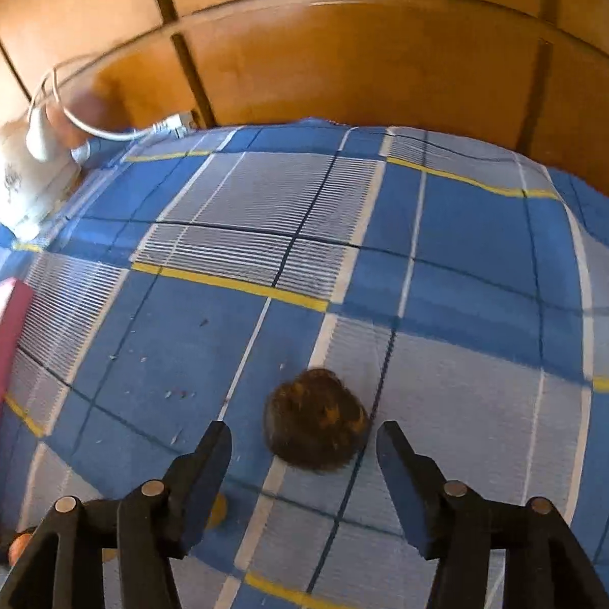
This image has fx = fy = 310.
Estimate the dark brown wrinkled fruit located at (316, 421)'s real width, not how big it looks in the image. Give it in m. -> 0.046 meters
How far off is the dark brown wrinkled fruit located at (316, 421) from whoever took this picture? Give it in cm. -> 13.0 centimeters
